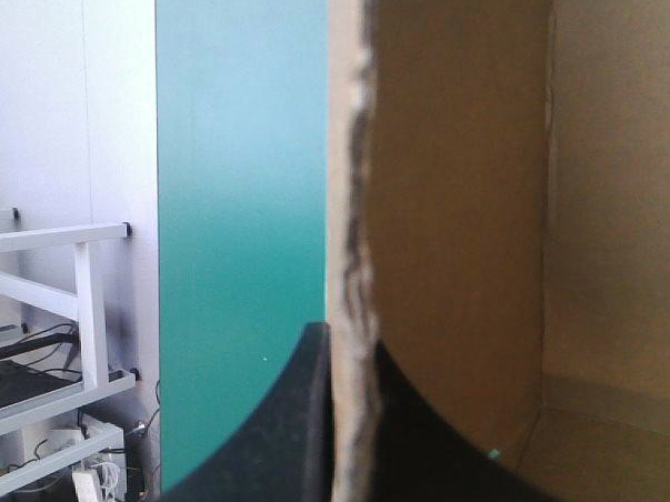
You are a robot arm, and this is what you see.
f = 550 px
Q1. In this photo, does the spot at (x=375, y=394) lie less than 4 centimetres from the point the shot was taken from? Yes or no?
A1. No.

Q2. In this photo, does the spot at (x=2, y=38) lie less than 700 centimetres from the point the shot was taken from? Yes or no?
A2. Yes.

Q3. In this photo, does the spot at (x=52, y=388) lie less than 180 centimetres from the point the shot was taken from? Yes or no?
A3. No.

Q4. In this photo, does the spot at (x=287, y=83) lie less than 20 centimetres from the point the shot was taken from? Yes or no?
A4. No.

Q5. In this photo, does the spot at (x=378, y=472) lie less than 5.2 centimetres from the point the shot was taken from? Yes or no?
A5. No.

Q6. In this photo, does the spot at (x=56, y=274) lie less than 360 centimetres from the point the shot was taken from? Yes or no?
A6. Yes.

